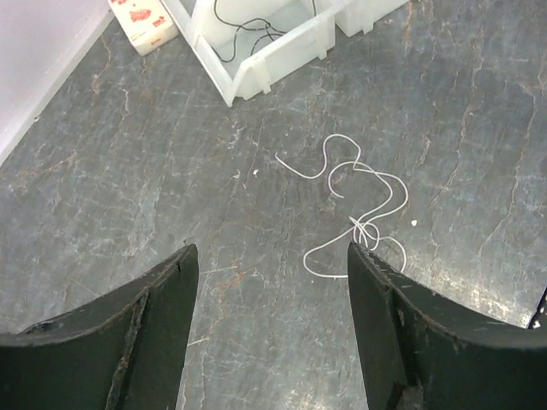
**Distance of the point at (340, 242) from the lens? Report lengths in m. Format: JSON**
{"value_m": 0.457}

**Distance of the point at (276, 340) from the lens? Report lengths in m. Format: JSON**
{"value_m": 0.440}

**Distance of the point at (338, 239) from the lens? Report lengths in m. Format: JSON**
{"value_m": 0.459}

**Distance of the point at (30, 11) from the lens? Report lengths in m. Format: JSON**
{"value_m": 0.541}

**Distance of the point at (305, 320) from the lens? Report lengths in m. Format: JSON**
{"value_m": 0.440}

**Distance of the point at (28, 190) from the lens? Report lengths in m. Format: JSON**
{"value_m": 0.554}

